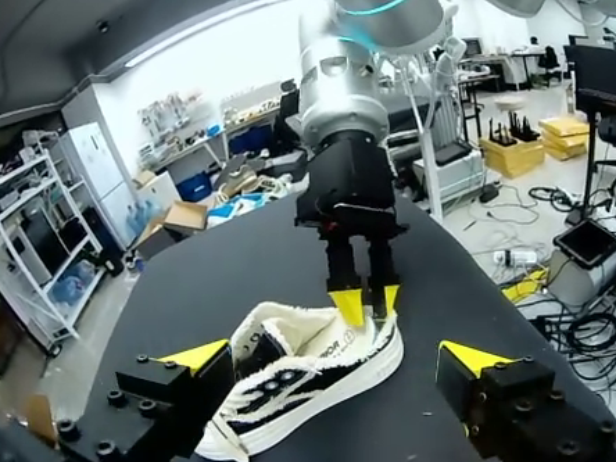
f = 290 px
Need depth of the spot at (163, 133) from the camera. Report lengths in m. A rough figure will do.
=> 4.40
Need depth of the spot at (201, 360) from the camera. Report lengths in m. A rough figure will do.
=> 0.09
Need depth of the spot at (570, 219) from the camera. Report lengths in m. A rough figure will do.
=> 1.17
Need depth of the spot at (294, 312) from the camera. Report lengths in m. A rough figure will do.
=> 0.27
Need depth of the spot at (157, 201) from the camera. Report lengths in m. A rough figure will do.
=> 3.49
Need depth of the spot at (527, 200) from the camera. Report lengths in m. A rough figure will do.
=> 1.53
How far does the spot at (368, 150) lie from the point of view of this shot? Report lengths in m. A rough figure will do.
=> 0.28
